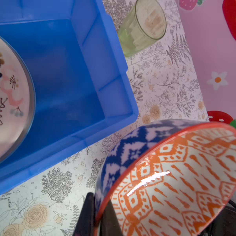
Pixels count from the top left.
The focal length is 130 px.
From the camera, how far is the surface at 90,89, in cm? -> 28.6 cm.
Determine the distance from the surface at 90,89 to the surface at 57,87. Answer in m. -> ~0.070 m
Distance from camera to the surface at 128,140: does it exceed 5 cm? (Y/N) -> Y
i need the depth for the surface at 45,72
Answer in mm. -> 239 mm from the camera.
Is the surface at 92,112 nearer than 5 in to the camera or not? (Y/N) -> N
